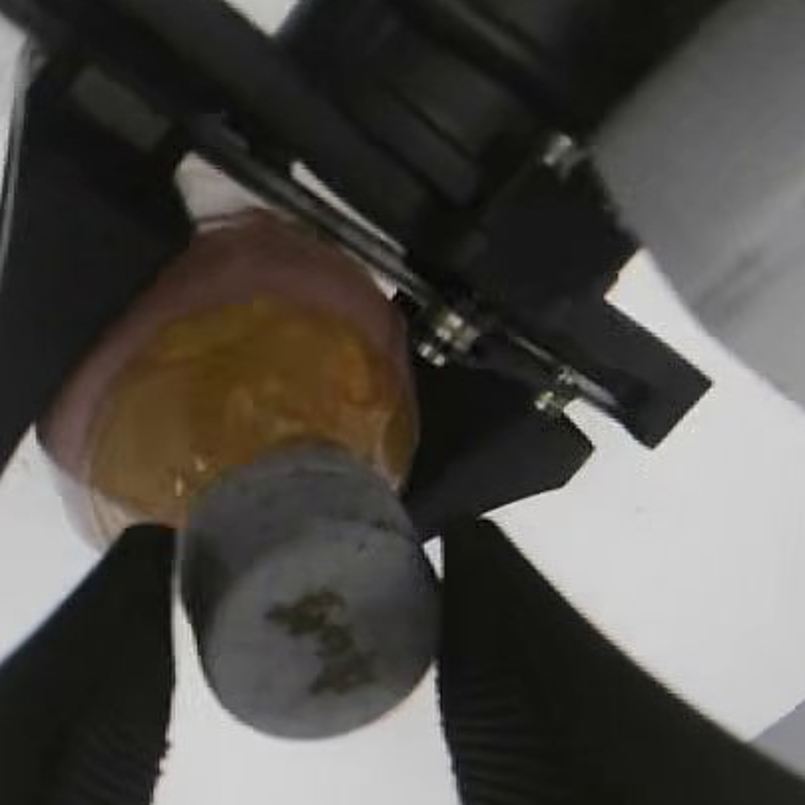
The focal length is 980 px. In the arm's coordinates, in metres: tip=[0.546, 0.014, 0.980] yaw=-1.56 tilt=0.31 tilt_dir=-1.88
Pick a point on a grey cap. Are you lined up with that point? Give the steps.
Grey cap: pixel (311, 602)
Where the gripper would land: (312, 600)
Error right in the picture ~ -0.005 m
Error up in the picture ~ 0.014 m
Picture right, in the arm's axes = (cos(yaw), sin(yaw)) = (cos(-1.56), sin(-1.56)) = (0.011, -1.000)
Picture up, in the arm's axes = (-sin(yaw), cos(yaw)) = (1.000, 0.011)
Move = error right * picture right + error up * picture up = -0.005 * (0.011, -1.000) + 0.014 * (1.000, 0.011) = (0.014, 0.005) m
Goal = tip + move = (0.546, 0.014) + (0.014, 0.005) = (0.560, 0.019) m
Distance to move = sqrt(0.014**2 + 0.005**2) = 0.015 m
Lined up (within 0.02 m)? 0.015 < 0.02, so yes
